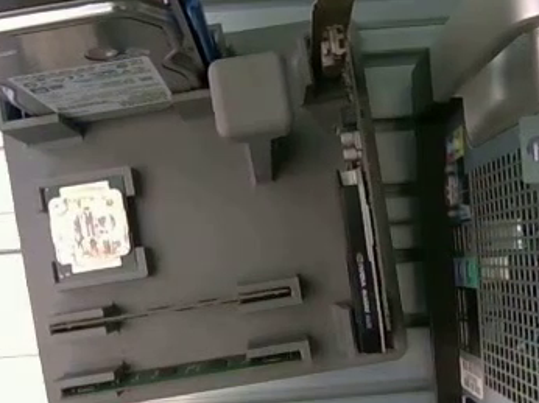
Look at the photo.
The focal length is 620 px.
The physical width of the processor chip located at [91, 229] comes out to 4.4 cm.
